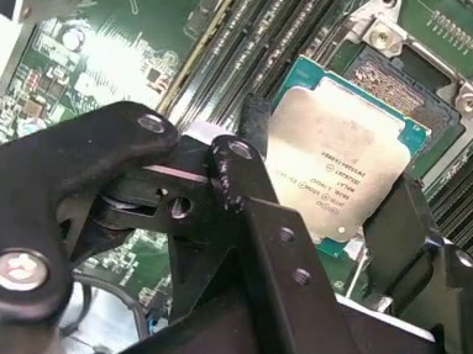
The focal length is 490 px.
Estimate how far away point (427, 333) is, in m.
0.094
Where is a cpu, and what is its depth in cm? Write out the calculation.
Pixel: (337, 167)
Edges: (270, 122), (386, 195)
Span in the image = √((386 − 270)² + (195 − 122)²) = 137 px
Real span ≈ 4.2 cm
Distance = focal length × real span ÷ span in the image = 490 × 4.2 ÷ 137 = 15.0 cm
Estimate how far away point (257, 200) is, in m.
0.093
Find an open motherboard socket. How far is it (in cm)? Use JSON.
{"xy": [401, 78], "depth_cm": 19.9}
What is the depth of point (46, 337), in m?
0.060
